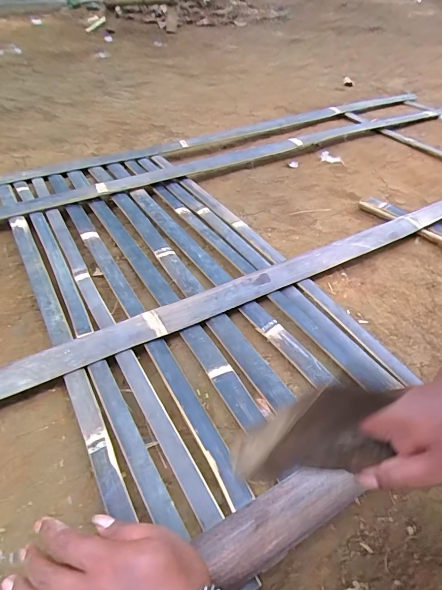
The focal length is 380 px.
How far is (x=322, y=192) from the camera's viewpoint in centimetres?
88.3

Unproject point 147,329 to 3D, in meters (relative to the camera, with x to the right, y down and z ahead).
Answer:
(-0.100, 0.047, 0.515)

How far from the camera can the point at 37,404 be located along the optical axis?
465mm

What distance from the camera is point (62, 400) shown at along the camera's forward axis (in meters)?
0.469

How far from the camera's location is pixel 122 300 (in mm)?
571

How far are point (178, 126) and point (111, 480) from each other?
1.031 metres

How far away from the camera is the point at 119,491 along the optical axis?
378mm

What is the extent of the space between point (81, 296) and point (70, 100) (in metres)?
0.954

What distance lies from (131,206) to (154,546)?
618 mm

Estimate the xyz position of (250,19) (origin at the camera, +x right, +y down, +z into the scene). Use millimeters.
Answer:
(185, -1749, 2393)

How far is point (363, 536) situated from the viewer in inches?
14.63

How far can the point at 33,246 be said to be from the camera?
655 millimetres

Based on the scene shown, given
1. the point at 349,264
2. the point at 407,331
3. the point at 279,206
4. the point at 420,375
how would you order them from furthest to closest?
the point at 279,206
the point at 349,264
the point at 407,331
the point at 420,375

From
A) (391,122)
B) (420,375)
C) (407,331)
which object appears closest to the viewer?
(420,375)

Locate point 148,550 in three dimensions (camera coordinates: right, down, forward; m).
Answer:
(-0.056, 0.197, 0.291)

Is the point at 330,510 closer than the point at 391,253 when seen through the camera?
Yes

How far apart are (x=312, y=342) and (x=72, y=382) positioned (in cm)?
32.7

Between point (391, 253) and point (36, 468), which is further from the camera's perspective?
point (391, 253)

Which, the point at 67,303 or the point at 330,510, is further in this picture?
the point at 67,303

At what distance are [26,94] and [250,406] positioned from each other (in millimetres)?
1293

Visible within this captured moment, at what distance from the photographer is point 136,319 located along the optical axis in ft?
1.728

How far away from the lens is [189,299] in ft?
1.840

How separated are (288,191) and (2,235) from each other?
1.985 ft
